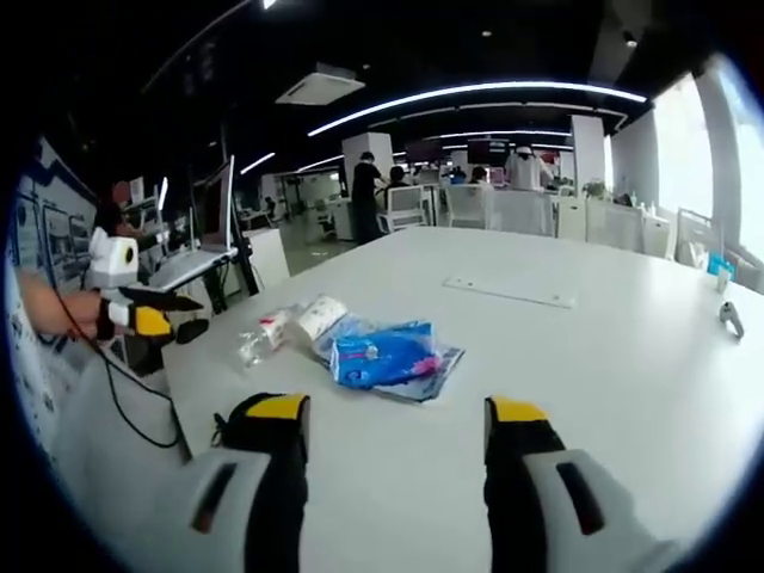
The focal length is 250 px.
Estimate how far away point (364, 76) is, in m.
2.57
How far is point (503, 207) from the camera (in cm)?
139.1
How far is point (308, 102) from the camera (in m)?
2.79
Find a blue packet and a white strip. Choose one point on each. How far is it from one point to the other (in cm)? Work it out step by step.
Blue packet: at (386, 357), depth ~ 32.3 cm
White strip: at (269, 155), depth ~ 473.2 cm
Offset across the image ~ 432.1 cm
Depth offset = 473.2 - 32.3 = 440.9 cm
Straight-line distance = sqrt(offset across the image**2 + depth offset**2) = sqrt(432.1**2 + 440.9**2) = 617.3 cm
